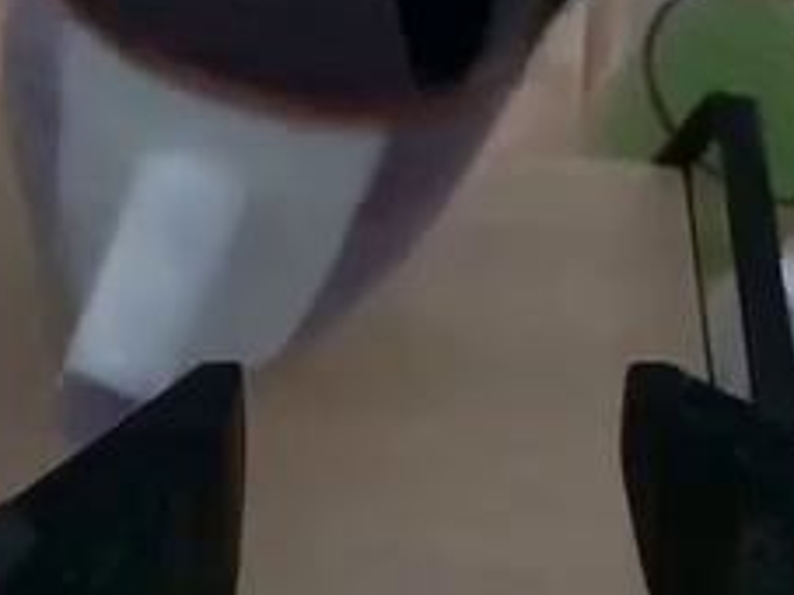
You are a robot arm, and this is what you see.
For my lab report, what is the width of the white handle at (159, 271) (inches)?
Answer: 0.6 inches.
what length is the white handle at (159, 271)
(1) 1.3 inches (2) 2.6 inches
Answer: 1
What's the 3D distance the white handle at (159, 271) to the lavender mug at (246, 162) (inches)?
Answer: 0.8 inches.
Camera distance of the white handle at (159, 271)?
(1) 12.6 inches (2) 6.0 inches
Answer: 2
